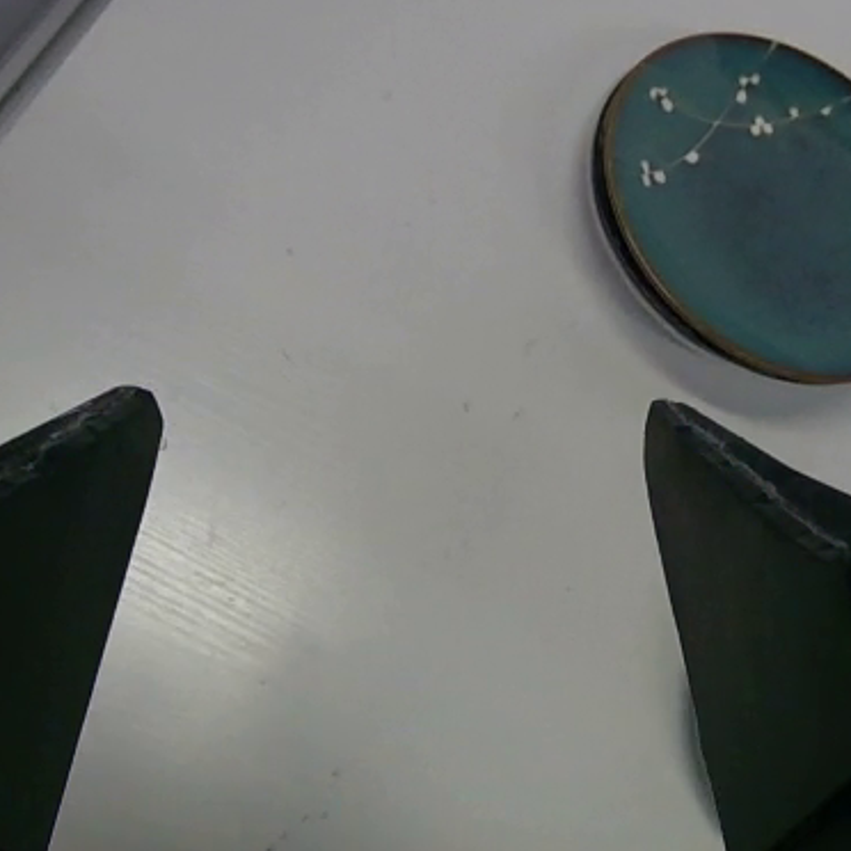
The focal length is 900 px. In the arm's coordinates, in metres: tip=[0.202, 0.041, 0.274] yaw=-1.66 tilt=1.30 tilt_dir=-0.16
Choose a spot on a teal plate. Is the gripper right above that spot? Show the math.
Teal plate: at (769, 209)
Where the gripper would land: (261, 590)
Error right in the image ≈ 0.263 m
Error up in the image ≈ 0.215 m
Image right, in the arm's axes = (cos(yaw), sin(yaw)) = (cos(-1.66), sin(-1.66)) = (-0.089, -0.996)
Image up, in the arm's axes = (-sin(yaw), cos(yaw)) = (0.996, -0.089)
Move = error right * image right + error up * image up = 0.263 * (-0.089, -0.996) + 0.215 * (0.996, -0.089) = (0.191, -0.281) m
New position = tip + move = (0.202, 0.041) + (0.191, -0.281) = (0.393, -0.240) m
Distance to move = sqrt(0.191^2 + (-0.281)^2) = 0.340 m
Lined up (within 0.02 m)? 0.340 >= 0.02, so no
